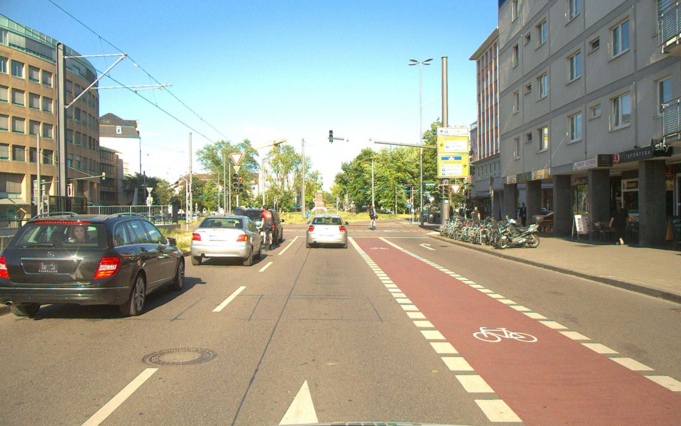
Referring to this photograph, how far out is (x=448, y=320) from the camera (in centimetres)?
841

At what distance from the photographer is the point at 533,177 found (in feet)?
110

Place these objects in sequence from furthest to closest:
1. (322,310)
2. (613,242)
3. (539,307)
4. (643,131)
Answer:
(613,242), (643,131), (539,307), (322,310)

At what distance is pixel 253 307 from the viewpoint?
9300 mm

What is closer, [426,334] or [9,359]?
[9,359]

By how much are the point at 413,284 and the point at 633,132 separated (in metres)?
14.3

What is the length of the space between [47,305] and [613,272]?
12289 mm

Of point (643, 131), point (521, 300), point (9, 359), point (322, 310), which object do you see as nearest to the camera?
point (9, 359)

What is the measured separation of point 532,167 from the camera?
110 ft

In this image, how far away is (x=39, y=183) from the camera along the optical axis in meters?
73.0

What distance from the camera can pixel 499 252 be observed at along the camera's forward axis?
21.5 m

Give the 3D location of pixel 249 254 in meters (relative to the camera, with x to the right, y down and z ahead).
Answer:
(-2.70, 1.19, 16.01)

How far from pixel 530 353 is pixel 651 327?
2.73 m

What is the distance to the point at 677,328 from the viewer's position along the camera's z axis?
25.9 ft

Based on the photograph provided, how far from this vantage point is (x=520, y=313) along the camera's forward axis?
29.3ft

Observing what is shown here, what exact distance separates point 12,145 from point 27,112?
5138 millimetres

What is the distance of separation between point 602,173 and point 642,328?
19.8 metres

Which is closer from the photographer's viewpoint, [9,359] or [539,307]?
[9,359]

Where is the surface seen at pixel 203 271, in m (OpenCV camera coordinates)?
(-3.75, 1.54, 15.08)

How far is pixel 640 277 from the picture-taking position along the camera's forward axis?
1275cm

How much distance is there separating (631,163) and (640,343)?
19038mm

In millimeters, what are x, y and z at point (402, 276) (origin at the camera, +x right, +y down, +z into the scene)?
(1391, 1551, 14047)

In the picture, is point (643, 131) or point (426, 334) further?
point (643, 131)
